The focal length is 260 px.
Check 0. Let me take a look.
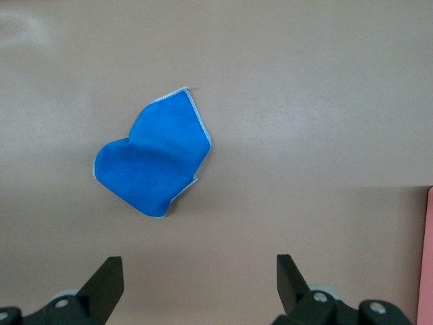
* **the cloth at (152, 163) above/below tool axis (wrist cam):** up 24 mm
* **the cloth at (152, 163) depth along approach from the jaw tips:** 309 mm
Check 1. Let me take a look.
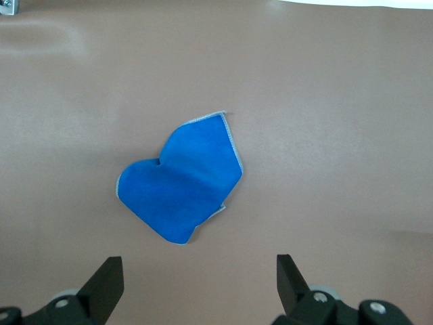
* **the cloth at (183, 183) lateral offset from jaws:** left 44 mm
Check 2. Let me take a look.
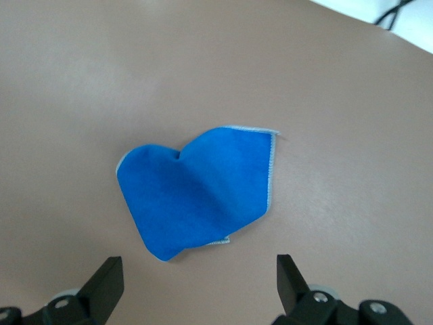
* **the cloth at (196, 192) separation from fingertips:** 190 mm
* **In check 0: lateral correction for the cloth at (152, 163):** left
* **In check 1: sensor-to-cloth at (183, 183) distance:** 441 mm
